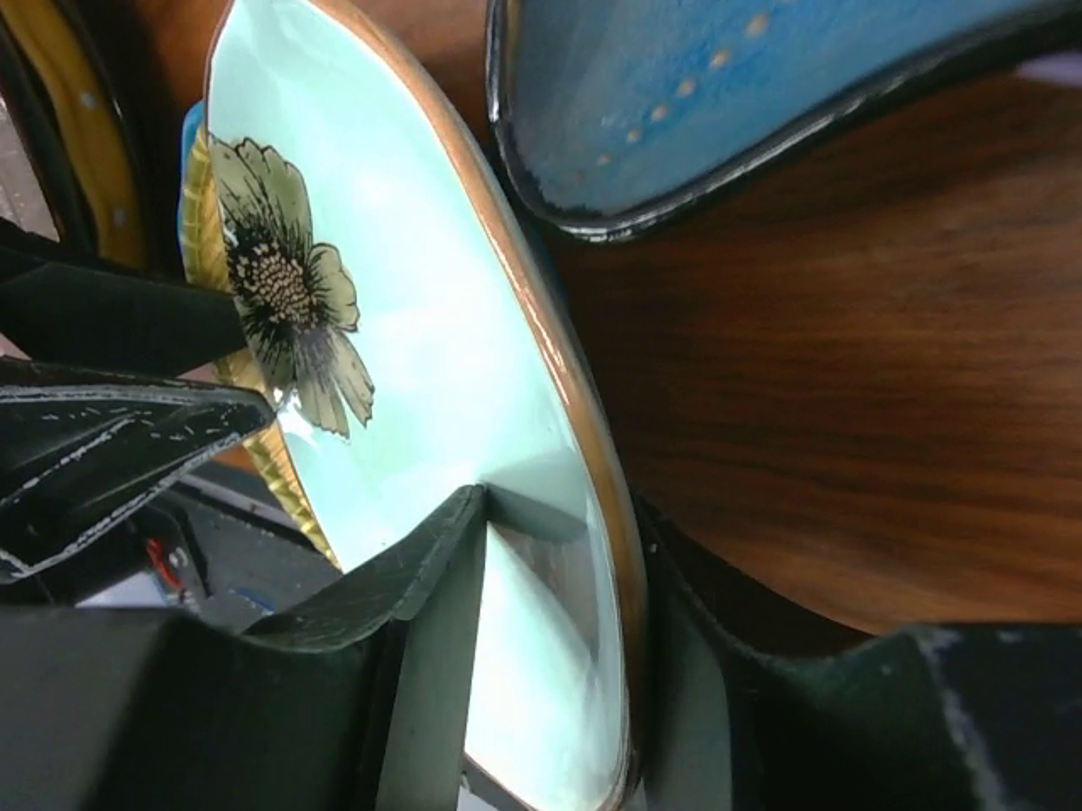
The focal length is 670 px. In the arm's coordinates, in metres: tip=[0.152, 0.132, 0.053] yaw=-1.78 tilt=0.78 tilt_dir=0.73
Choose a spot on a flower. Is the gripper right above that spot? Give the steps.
Flower: pixel (278, 288)
Going straight down, the gripper lands at: (548, 495)
Gap right in the image ≈ -0.117 m
Gap up in the image ≈ 0.027 m
Image right, in the arm's axes = (cos(yaw), sin(yaw)) = (cos(-1.78), sin(-1.78)) = (-0.208, -0.978)
Image up, in the arm's axes = (-sin(yaw), cos(yaw)) = (0.978, -0.208)
Move = gap right · image right + gap up · image up = -0.117 · (-0.208, -0.978) + 0.027 · (0.978, -0.208) = (0.051, 0.109) m
New position = tip + move = (0.152, 0.132) + (0.051, 0.109) = (0.203, 0.241) m
Length of the move = √(0.051² + 0.109²) = 0.120 m
Lined up (within 0.02 m)? 0.120 ≥ 0.02, so no
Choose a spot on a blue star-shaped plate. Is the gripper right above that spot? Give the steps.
Blue star-shaped plate: pixel (710, 102)
Going straight down, the gripper lands at: (548, 495)
Gap right in the image ≈ 0.038 m
Gap up in the image ≈ 0.081 m
Image right, in the arm's axes = (cos(yaw), sin(yaw)) = (cos(-1.78), sin(-1.78)) = (-0.208, -0.978)
Image up, in the arm's axes = (-sin(yaw), cos(yaw)) = (0.978, -0.208)
Move = gap right · image right + gap up · image up = 0.038 · (-0.208, -0.978) + 0.081 · (0.978, -0.208) = (0.071, -0.054) m
New position = tip + move = (0.152, 0.132) + (0.071, -0.054) = (0.223, 0.078) m
Length of the move = √(0.071² + (-0.054)²) = 0.089 m
Lined up (within 0.02 m)? 0.089 ≥ 0.02, so no
